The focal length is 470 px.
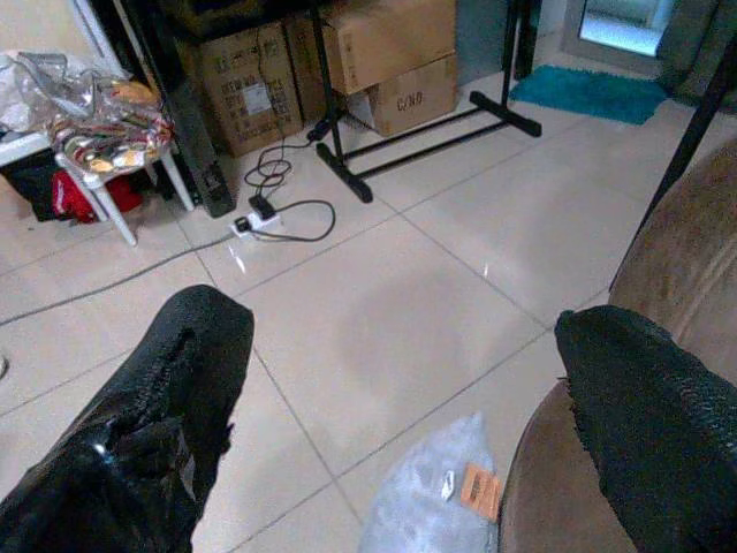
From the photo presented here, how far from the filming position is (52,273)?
133.3cm

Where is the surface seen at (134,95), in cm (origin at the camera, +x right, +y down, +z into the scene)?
(-62.1, -47.0, 121.8)

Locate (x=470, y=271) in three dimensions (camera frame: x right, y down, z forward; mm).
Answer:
(243, -5, 1128)

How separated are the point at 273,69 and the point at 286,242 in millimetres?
636

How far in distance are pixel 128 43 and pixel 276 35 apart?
1.458 feet

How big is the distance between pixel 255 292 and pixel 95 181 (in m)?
0.518

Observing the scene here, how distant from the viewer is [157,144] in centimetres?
122.6

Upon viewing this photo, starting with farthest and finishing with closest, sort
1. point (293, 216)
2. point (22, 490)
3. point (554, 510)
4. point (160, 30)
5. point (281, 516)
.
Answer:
point (293, 216)
point (160, 30)
point (281, 516)
point (554, 510)
point (22, 490)

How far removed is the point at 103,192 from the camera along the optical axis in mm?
1242

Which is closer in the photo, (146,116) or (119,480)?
(119,480)

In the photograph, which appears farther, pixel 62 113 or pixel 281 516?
pixel 62 113

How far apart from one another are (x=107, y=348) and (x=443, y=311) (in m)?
0.806

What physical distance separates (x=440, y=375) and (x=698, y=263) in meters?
0.629

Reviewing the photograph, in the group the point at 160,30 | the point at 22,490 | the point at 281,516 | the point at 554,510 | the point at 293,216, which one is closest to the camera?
the point at 22,490

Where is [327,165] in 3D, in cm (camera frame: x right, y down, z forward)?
(-13.9, -35.5, 152.7)

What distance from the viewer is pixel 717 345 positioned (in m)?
0.389

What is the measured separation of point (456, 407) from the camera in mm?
905

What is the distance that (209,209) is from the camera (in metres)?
1.395

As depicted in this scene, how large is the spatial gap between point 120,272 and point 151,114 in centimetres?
43.9

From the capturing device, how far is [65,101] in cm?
107.0

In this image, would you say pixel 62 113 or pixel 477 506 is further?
pixel 62 113

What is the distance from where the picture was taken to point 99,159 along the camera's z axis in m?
1.190

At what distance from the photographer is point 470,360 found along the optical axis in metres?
0.967
